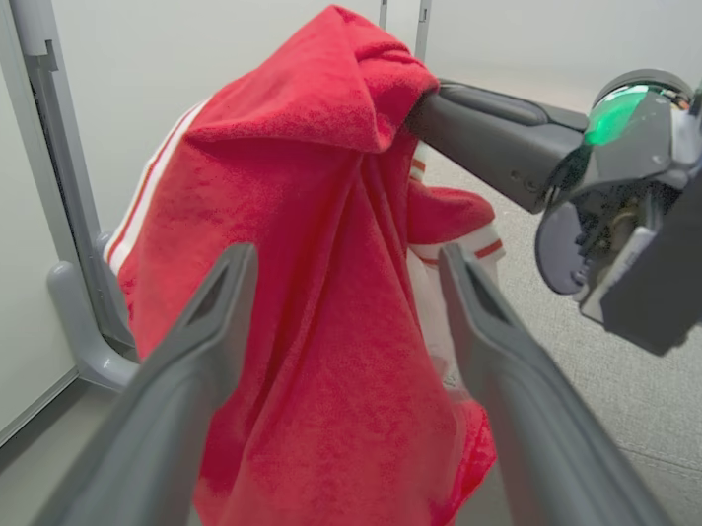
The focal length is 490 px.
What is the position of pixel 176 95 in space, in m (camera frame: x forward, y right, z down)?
(0.706, -0.262, -0.253)

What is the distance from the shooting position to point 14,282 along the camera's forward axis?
0.557m

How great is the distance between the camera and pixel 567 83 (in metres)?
1.152

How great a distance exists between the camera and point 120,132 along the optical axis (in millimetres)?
635

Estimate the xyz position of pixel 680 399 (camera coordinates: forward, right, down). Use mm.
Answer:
(335, 231, 96)

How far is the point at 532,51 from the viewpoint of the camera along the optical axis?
116.8 cm

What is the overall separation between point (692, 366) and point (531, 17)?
105.9 centimetres

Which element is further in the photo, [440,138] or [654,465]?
[654,465]

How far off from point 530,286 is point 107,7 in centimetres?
57.8

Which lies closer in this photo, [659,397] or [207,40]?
[659,397]

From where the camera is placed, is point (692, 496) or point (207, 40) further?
point (207, 40)

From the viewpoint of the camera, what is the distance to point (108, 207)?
65.5 centimetres

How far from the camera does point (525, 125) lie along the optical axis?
155mm

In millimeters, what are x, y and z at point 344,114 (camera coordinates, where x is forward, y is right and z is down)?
(128, -2, -40)

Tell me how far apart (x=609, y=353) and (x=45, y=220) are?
2.002 feet

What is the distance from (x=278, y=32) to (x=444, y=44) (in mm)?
599

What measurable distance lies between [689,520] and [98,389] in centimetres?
78.1

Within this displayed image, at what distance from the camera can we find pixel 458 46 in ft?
4.193

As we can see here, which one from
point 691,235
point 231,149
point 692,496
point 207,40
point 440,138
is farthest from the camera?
point 207,40

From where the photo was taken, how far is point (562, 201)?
5.76 inches

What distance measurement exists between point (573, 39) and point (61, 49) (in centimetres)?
108.4

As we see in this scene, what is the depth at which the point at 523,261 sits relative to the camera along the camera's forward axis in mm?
443

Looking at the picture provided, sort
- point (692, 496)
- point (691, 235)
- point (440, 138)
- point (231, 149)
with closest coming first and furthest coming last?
point (691, 235) → point (231, 149) → point (440, 138) → point (692, 496)
